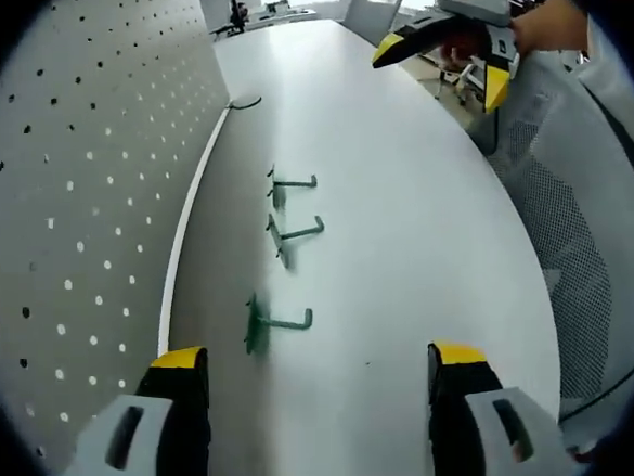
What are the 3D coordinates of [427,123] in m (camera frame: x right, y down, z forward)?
(0.152, -0.159, 0.261)

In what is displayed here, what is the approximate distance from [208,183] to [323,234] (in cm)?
14.8

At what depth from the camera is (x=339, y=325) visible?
149 millimetres

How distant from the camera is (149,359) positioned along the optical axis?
121 mm

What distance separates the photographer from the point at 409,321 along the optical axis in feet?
0.474

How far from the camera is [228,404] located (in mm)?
123

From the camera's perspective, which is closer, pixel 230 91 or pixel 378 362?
pixel 378 362

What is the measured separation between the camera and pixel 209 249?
0.189 m

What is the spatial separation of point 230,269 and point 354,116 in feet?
0.798

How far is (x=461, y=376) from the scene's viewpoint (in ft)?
0.200

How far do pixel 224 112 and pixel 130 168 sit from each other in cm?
24.1

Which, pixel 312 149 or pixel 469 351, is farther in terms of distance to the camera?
pixel 312 149

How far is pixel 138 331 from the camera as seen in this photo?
0.119 meters

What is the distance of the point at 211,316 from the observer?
158mm

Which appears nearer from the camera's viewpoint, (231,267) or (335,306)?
(335,306)

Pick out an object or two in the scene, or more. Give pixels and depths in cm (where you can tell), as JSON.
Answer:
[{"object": "white pegboard", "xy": [75, 194]}, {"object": "white table", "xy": [422, 227], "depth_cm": 18.1}]

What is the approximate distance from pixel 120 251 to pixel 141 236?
2.6cm

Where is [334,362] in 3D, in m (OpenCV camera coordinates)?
(0.012, 0.083, 0.136)
